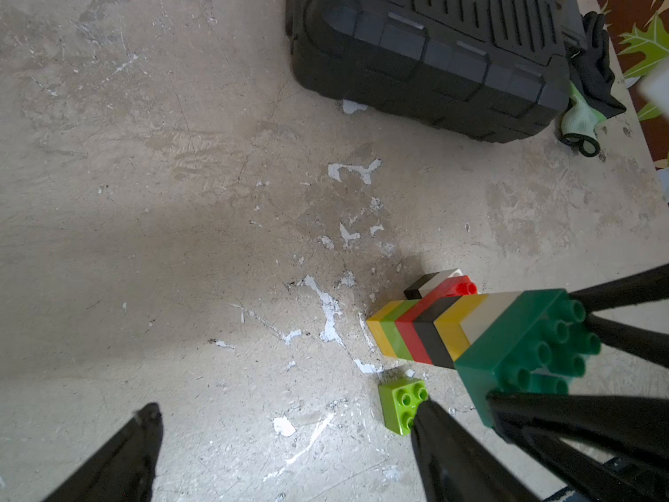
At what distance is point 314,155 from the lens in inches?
10.60

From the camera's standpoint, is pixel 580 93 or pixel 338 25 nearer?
pixel 338 25

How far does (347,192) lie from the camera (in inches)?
10.93

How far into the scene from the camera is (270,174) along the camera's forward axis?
9.71 inches

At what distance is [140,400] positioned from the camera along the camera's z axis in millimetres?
177

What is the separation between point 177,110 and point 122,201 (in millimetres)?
81

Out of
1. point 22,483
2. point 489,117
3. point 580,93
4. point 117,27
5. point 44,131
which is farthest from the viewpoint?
point 580,93

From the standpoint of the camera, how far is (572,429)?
0.105m

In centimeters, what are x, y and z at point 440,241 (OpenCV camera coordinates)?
(10.3, -0.9, 31.6)

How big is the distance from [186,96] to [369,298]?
8.58 inches

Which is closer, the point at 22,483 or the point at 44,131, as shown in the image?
the point at 22,483

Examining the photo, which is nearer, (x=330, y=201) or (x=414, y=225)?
(x=330, y=201)

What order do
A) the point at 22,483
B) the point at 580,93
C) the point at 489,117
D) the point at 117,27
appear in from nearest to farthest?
the point at 22,483, the point at 117,27, the point at 489,117, the point at 580,93

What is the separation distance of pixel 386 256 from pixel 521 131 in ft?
0.642

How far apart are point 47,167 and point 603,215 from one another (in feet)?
2.017

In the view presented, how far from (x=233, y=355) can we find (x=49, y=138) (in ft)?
0.617

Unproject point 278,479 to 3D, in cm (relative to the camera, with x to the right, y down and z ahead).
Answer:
(-4.1, 15.0, 20.7)

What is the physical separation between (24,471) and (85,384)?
0.048 meters

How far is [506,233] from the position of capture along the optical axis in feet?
1.183

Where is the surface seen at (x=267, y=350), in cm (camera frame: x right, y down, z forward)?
(-5.1, 6.9, 21.9)

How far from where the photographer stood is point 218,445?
7.59 inches

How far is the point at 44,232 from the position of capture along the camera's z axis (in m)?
0.168

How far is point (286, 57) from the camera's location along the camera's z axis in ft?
0.903
